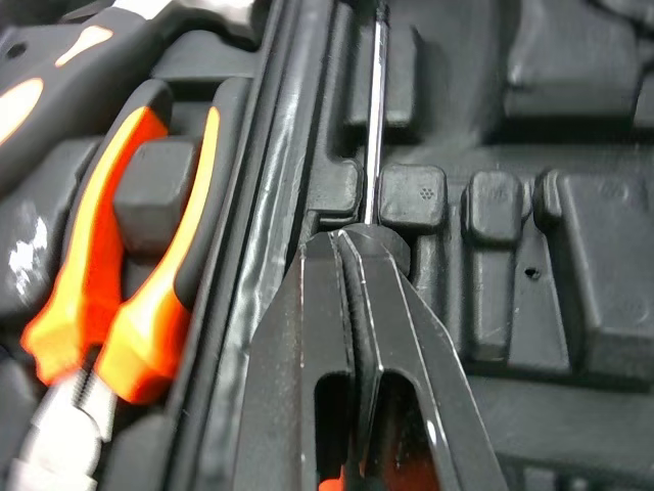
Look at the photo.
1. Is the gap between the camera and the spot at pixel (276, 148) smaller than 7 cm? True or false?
false
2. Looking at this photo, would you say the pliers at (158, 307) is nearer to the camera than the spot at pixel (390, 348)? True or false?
false
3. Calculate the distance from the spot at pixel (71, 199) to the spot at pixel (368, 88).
It comes to 10.1 cm.
